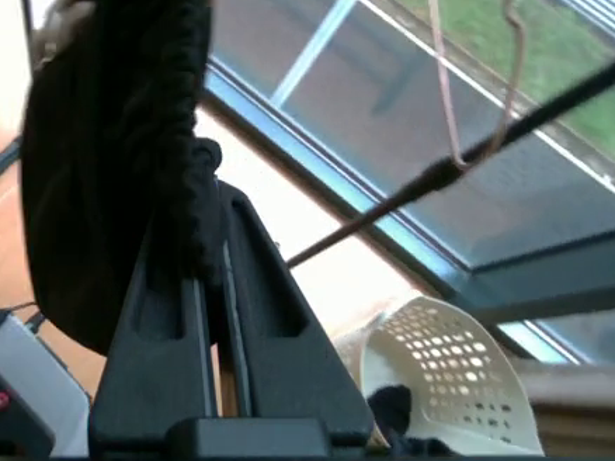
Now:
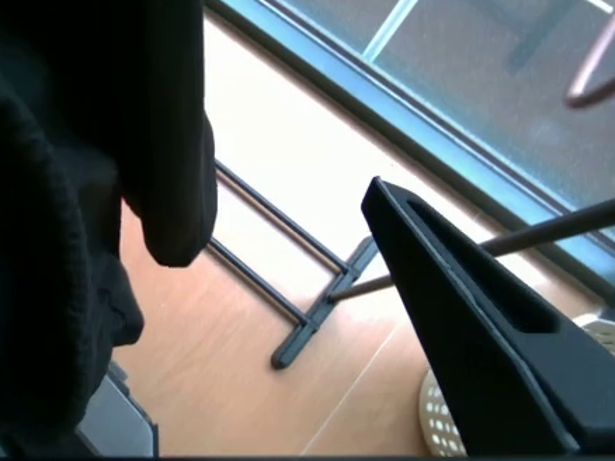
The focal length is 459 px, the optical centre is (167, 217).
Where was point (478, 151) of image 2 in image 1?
[356, 179]
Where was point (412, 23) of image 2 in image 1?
[304, 75]
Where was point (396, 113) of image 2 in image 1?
[295, 146]
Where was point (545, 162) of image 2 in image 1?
[403, 189]
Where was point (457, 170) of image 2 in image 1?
[341, 194]
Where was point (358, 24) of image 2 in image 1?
[265, 73]
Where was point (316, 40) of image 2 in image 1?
[232, 83]
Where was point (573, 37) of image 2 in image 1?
[412, 94]
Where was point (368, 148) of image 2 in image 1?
[273, 174]
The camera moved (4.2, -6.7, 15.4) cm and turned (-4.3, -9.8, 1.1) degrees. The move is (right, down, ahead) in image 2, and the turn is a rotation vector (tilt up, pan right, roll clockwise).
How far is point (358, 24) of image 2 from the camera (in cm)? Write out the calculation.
Match in image 1: (265, 73)
Lens distortion: small
With the camera's turn undone = (265, 73) rotated by (4.3, 9.8, -1.1) degrees = (352, 22)
Shift in x = 352 - 358 = -6 px, too small to triangulate
Estimated depth: about 111.2 cm
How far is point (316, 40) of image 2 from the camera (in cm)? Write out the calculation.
Match in image 1: (232, 83)
Lens distortion: small
With the camera's turn undone = (232, 83) rotated by (4.3, 9.8, -1.1) degrees = (315, 36)
Shift in y = 36 - 40 = -4 px, too small to triangulate
Estimated depth: about 121.2 cm
